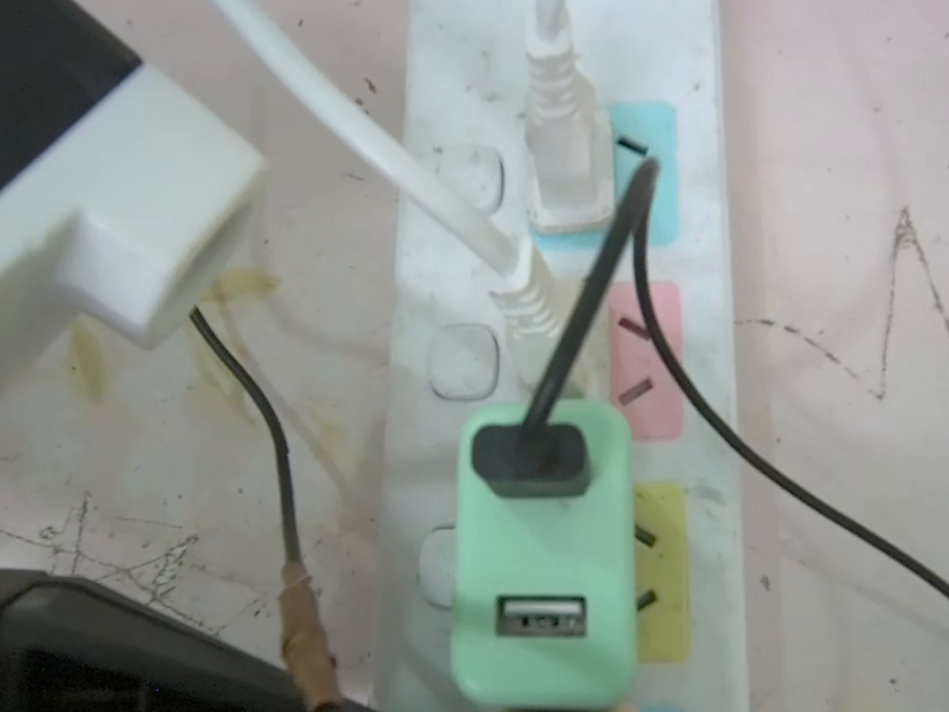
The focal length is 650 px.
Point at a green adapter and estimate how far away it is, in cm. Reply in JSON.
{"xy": [546, 624], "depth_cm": 8.7}
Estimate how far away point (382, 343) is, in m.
0.180
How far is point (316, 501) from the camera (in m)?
0.175
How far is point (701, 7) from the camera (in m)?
0.156
